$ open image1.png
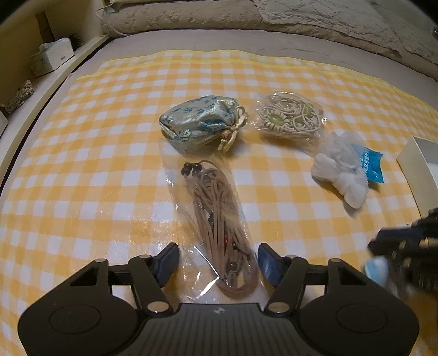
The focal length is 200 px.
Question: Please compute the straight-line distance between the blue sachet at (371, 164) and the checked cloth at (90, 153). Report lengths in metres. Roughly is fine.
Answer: 0.34

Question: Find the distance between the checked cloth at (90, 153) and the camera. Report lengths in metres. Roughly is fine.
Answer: 0.21

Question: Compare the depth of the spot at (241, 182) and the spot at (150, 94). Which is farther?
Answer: spot at (150, 94)

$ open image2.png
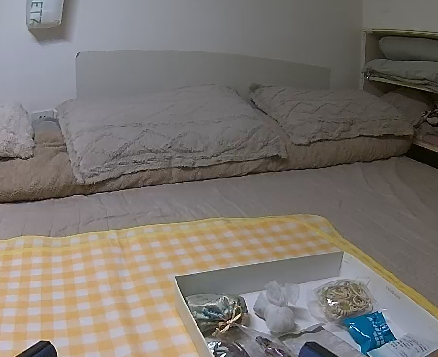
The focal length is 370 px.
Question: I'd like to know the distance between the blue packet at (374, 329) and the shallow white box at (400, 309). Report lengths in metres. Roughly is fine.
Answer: 0.08

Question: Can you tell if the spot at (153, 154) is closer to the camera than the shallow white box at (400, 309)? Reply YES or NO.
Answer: NO.

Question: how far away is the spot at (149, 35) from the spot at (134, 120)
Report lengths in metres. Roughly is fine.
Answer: 0.42

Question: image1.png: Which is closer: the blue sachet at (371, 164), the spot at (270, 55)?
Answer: blue sachet at (371, 164)

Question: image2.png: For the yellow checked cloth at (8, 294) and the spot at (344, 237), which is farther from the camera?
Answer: spot at (344, 237)

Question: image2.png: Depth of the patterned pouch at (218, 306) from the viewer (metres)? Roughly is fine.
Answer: 0.43

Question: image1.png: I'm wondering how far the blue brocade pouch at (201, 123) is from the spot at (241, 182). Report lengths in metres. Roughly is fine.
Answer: 0.07

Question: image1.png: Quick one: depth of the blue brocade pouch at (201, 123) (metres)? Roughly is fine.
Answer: 0.18

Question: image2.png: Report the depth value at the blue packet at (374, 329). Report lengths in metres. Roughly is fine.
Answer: 0.44

